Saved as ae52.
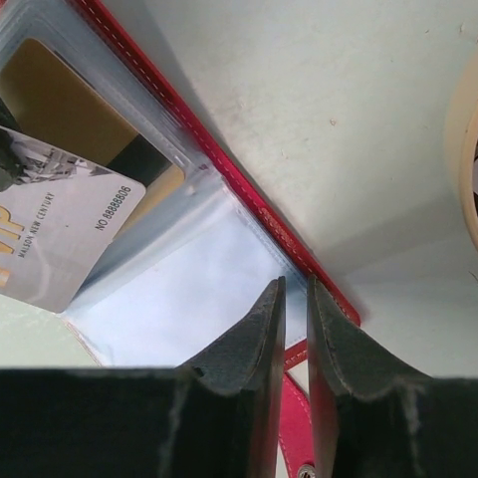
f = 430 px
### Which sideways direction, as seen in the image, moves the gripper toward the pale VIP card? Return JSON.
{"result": "left"}

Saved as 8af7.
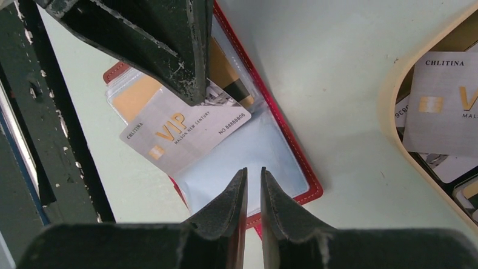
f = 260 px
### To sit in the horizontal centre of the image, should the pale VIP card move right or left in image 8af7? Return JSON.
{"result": "left"}

